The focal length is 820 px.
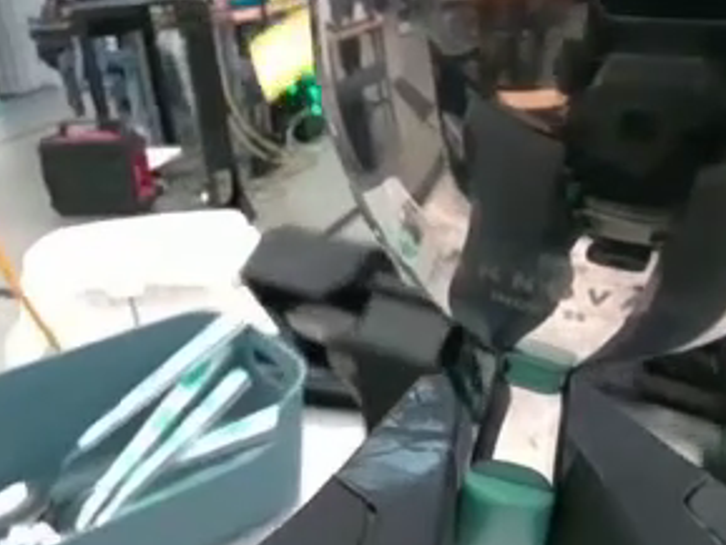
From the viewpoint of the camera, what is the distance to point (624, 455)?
0.08 meters

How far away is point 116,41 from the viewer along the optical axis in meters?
4.04

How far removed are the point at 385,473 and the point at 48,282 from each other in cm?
159.7

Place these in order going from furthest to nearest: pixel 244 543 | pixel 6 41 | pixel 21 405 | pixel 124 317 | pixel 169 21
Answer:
1. pixel 6 41
2. pixel 169 21
3. pixel 124 317
4. pixel 21 405
5. pixel 244 543

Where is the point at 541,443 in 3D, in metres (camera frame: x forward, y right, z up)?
(0.091, 0.020, -0.019)

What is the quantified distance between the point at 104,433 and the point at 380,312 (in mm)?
335

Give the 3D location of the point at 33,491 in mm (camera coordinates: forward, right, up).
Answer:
(470, -186, -124)

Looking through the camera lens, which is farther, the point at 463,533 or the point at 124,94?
the point at 124,94

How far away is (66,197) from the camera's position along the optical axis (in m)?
3.69

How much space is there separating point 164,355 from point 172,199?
3.31m

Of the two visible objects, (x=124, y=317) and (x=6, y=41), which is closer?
(x=124, y=317)

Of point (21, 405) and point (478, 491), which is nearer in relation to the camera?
point (478, 491)

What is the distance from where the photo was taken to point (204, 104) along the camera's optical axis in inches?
136.40

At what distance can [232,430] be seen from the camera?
0.45 m

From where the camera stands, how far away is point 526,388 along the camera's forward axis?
0.10 metres

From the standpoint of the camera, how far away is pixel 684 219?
0.08 meters

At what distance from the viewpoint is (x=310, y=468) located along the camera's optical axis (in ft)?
1.60

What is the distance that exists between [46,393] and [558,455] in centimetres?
45.9

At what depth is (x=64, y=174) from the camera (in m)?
3.65

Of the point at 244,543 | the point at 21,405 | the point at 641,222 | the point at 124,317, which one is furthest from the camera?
the point at 124,317

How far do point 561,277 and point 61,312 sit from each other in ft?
5.28

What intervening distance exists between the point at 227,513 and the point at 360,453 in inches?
14.23

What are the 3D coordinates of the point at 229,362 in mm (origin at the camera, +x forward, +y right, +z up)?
(503, -80, -55)
